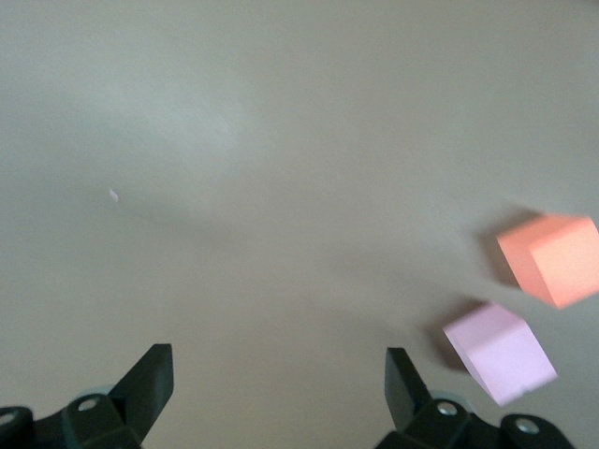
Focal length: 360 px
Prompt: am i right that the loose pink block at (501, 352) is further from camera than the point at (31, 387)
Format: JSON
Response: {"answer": false}

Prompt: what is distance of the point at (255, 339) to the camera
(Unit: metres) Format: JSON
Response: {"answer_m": 0.404}

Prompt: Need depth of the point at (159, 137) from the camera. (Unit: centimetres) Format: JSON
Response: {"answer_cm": 38.7}

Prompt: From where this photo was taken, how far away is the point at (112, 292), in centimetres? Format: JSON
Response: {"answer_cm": 40.4}

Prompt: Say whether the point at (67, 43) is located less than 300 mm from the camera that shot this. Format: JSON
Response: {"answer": false}

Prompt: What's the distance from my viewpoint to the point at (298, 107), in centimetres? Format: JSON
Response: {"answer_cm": 37.9}

